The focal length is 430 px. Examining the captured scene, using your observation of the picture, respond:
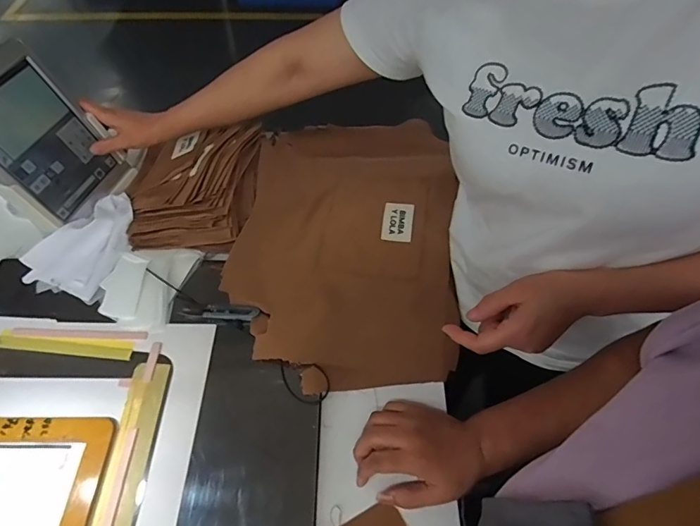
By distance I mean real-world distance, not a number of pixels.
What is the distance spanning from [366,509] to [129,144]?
570 millimetres

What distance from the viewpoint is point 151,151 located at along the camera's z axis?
2.324ft

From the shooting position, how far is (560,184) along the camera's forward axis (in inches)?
13.33

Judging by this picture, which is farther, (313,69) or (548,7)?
(313,69)

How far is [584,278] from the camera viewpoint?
1.273 feet

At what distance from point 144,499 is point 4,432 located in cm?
17.5

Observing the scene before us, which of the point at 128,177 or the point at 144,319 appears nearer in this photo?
the point at 144,319

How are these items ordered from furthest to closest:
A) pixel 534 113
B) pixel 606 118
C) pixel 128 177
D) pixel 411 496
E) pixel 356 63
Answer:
1. pixel 128 177
2. pixel 356 63
3. pixel 411 496
4. pixel 534 113
5. pixel 606 118

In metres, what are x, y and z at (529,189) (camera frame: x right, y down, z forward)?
(0.154, -0.063, 0.367)

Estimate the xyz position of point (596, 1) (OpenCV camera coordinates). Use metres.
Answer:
(0.169, -0.178, 0.292)

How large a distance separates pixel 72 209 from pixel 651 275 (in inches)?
26.96

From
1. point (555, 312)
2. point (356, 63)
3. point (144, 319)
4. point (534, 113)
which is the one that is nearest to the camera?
point (534, 113)

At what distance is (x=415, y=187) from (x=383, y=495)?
15.75 inches

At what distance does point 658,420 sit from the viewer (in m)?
0.220

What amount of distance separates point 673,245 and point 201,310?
506 millimetres

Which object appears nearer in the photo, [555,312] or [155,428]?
[555,312]

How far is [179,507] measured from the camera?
432 millimetres

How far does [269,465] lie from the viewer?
0.457m

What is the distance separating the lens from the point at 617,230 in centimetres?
33.7

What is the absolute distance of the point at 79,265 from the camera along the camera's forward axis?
570 mm

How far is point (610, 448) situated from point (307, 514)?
12.53 inches

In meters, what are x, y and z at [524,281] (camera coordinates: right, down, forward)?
(0.162, 0.017, 0.397)

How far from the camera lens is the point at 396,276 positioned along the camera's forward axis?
0.569 m
